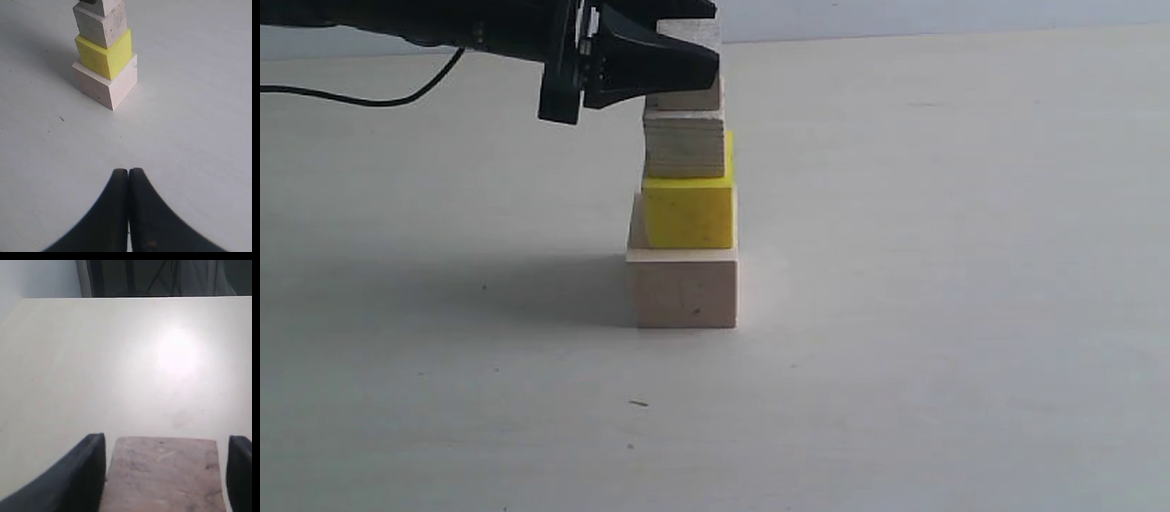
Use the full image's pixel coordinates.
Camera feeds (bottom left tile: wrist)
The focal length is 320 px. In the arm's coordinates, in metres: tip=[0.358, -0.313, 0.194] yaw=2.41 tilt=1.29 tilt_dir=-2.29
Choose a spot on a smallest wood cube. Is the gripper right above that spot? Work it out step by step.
Smallest wood cube: at (165, 487)
Going straight down, the gripper lands at: (170, 458)
Offset right in the picture ≈ -0.002 m
Offset up in the picture ≈ -0.019 m
Picture right, in the arm's axes = (cos(yaw), sin(yaw)) = (cos(2.41), sin(2.41)) = (-0.744, 0.668)
Picture up, in the arm's axes = (-sin(yaw), cos(yaw)) = (-0.668, -0.744)
Move = offset right × picture right + offset up × picture up = -0.002 × (-0.744, 0.668) + (-0.019) × (-0.668, -0.744) = (0.014, 0.013) m
Target = tip + move = (0.358, -0.313) + (0.014, 0.013) = (0.372, -0.300) m
Length of the move = √(0.014² + 0.013²) = 0.019 m
Lined up (within 0.02 m)? 0.019 < 0.02, so yes
